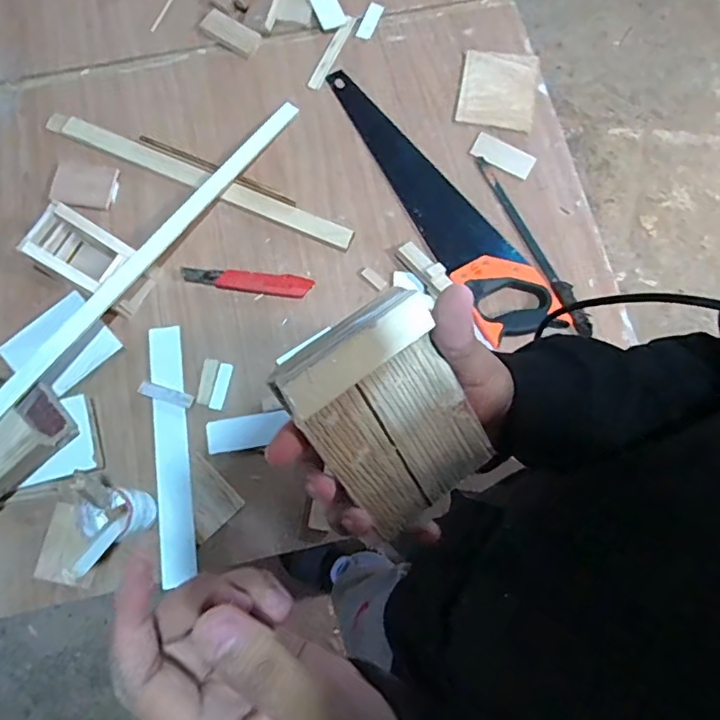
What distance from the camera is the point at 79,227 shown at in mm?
698

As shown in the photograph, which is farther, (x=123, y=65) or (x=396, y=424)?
(x=123, y=65)

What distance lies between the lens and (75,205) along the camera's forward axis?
2.613 feet

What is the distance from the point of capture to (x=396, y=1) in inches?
35.87

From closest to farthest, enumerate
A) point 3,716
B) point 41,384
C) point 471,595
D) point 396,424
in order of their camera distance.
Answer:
point 396,424 < point 471,595 < point 41,384 < point 3,716

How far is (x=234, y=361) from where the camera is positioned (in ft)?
2.431

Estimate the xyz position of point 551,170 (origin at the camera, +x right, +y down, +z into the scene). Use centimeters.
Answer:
(28.9, -28.6, 81.8)

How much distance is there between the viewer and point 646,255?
5.288 feet

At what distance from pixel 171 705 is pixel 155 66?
94.5 cm

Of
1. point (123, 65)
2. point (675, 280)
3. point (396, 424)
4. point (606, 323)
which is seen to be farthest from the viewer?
point (675, 280)

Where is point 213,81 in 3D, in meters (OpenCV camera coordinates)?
(-0.235, -0.449, 0.870)

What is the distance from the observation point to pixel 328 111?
0.844 meters

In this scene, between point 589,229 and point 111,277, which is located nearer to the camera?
point 111,277

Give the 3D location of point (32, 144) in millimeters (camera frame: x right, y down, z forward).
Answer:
(-504, -332, 832)

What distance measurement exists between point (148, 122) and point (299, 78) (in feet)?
0.807

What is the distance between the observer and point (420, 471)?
0.281 m

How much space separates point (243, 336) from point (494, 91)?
0.550 m

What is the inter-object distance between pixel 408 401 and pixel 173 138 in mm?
729

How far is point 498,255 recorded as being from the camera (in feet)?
2.542

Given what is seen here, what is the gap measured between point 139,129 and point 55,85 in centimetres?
17.0

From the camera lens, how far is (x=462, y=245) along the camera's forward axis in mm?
781

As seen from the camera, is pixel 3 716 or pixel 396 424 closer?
pixel 396 424

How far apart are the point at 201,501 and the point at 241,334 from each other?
0.752ft
